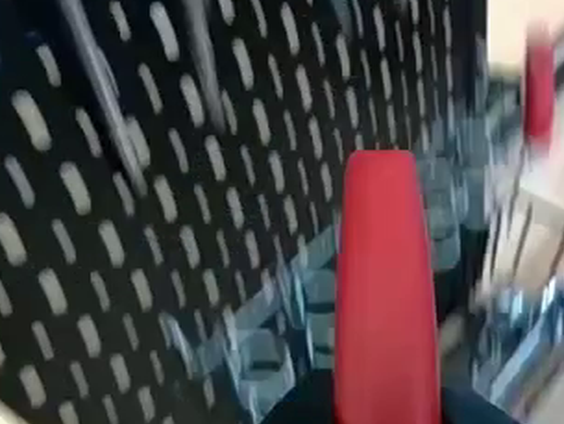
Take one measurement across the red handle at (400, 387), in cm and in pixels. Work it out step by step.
Real size: about 1.4 cm
Endpoints: (335, 387), (439, 387)
Apparent size = 439 - 335 = 104 px
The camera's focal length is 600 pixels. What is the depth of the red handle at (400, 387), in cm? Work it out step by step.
Depth = focal length * real size / apparent size = 600 * 1.4 / 104 = 8.1 cm
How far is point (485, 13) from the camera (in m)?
0.326
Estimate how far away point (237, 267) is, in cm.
26.7
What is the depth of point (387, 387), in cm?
8.1
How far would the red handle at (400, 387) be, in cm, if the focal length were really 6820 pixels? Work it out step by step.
Depth = focal length * real size / apparent size = 6820 * 1.4 / 104 = 91.8 cm
